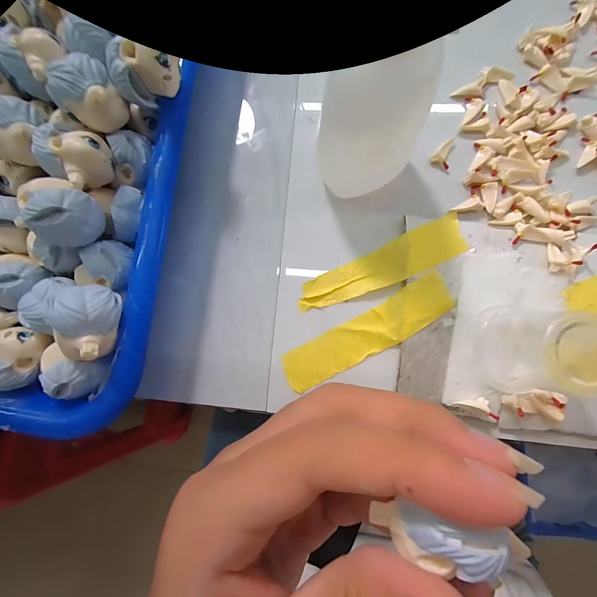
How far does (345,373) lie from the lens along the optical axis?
0.13m

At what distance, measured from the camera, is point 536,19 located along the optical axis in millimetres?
149

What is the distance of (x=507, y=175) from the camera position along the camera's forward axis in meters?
0.13

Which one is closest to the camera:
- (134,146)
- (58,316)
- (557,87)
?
(58,316)

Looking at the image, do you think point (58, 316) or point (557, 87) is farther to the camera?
point (557, 87)

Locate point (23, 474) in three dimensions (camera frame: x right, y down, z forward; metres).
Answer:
(-0.413, 0.265, 0.414)

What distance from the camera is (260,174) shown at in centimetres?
14.7

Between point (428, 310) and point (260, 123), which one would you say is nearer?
point (428, 310)

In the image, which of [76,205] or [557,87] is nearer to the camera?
[76,205]

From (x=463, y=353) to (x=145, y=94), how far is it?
0.17m

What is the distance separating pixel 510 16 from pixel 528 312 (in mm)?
162

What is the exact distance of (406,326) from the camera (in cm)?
12.7

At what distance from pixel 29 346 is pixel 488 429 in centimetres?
20.0

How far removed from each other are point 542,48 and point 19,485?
74.2 centimetres

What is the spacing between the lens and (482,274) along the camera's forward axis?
0.415ft

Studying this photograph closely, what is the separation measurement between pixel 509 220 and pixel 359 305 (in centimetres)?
8.2

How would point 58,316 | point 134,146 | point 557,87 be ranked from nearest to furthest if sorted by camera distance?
point 58,316 < point 134,146 < point 557,87

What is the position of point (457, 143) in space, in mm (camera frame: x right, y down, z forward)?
(81, -80, 141)

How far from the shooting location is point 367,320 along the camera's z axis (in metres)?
0.13

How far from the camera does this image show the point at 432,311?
0.13 m

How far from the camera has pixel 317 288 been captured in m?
0.14

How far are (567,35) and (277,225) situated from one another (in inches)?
6.80

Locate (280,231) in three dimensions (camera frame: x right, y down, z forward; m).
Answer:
(-0.009, -0.034, 0.143)
